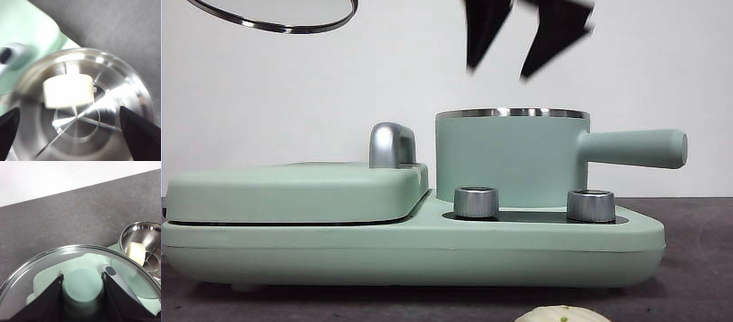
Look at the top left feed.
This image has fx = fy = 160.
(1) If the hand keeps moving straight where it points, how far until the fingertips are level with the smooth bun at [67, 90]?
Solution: 0.059 metres.
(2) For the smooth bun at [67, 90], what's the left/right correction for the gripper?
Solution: 0.003 metres to the left.
